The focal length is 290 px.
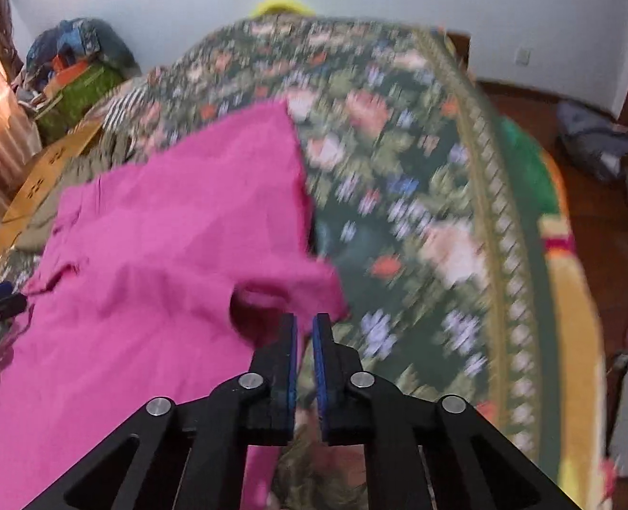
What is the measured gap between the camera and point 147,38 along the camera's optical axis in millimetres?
1094

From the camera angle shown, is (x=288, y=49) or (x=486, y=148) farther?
(x=288, y=49)

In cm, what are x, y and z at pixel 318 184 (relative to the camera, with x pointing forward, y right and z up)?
(24.3, 0.4, 5.9)

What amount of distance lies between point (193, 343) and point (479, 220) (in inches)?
8.80

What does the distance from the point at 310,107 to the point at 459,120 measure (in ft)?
0.506

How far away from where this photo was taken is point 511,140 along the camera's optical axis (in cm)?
24.2

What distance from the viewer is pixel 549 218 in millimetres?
226

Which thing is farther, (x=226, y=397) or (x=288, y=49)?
(x=288, y=49)

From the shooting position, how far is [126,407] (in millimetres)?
116

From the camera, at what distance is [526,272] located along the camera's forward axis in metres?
0.185

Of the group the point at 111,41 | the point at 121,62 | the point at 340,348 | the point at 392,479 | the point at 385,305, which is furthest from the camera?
the point at 121,62

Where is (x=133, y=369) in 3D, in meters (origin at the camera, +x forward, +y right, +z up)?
(0.130, -0.097, -0.063)

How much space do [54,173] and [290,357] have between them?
0.887 m

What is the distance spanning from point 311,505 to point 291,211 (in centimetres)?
17.3

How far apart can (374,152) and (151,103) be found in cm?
49.5

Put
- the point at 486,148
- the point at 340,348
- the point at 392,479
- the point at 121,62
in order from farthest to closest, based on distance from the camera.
1. the point at 121,62
2. the point at 486,148
3. the point at 340,348
4. the point at 392,479

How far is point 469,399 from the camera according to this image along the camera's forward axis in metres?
0.148

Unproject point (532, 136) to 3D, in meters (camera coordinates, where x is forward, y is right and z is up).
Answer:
(1.021, 1.040, 0.548)

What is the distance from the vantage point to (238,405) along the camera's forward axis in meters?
0.067

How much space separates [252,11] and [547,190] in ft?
4.780

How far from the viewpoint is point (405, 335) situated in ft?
0.562

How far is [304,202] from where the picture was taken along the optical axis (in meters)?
0.204

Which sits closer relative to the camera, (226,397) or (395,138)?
(226,397)
